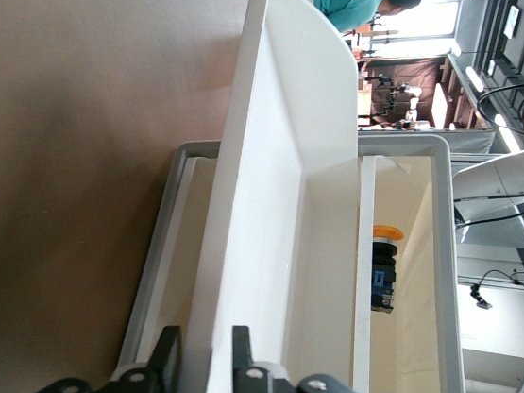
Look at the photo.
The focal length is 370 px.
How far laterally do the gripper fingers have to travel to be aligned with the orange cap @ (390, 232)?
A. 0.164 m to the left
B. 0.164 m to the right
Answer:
B.
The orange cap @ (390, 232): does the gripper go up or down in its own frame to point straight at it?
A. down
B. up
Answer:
B.
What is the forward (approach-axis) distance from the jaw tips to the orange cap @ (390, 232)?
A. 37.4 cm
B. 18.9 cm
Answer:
B.
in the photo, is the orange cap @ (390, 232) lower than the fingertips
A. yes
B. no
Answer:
B.
